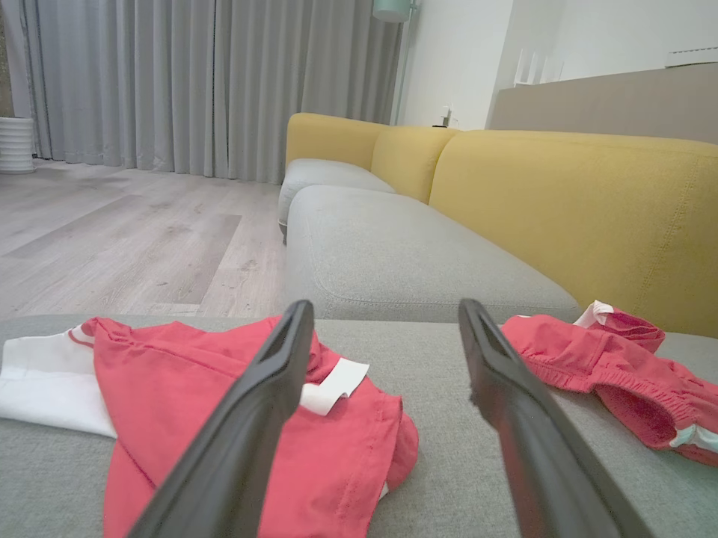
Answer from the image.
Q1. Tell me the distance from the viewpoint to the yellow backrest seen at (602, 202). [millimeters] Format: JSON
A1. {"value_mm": 730}

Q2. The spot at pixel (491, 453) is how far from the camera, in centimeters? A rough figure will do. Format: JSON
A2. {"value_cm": 24}

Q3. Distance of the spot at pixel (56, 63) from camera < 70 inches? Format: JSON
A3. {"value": false}

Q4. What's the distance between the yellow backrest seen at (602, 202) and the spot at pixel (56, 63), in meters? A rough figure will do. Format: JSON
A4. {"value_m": 3.85}

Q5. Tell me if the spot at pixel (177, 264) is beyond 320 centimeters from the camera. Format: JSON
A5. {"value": false}

